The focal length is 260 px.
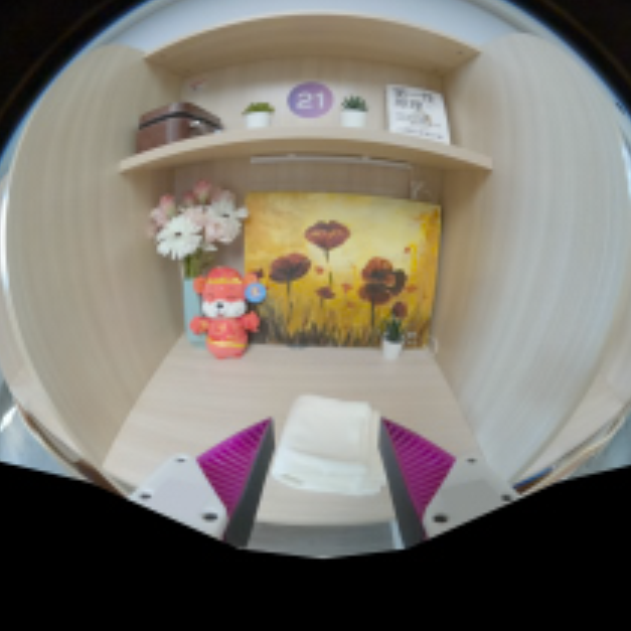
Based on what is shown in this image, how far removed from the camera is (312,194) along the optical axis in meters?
0.585

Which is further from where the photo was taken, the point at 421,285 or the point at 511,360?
the point at 421,285

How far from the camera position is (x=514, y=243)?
0.322 metres

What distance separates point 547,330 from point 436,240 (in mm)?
410

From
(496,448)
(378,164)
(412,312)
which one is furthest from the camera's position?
(412,312)

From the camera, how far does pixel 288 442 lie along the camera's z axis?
36.9 cm

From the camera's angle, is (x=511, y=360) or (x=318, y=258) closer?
(x=511, y=360)

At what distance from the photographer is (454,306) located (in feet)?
1.826

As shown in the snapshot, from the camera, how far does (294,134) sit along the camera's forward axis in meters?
0.348

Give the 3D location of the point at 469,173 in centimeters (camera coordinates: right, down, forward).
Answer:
(32.3, -30.3, 42.7)

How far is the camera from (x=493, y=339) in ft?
1.297

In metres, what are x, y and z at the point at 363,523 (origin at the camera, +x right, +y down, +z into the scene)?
(0.070, 0.312, 0.297)

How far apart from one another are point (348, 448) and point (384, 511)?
0.130 metres

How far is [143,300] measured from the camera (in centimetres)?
53.4

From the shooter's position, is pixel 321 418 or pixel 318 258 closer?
pixel 321 418

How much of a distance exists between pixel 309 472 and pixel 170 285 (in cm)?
59.9

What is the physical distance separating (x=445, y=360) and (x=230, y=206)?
64.7 centimetres

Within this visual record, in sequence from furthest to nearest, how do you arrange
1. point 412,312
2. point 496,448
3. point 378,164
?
point 412,312 → point 378,164 → point 496,448

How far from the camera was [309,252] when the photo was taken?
0.627 metres

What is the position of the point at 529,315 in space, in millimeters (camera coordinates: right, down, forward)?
(318, -1, 295)

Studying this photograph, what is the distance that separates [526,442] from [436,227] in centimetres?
53.1

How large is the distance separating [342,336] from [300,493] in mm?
422

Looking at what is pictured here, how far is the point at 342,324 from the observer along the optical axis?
0.678 m
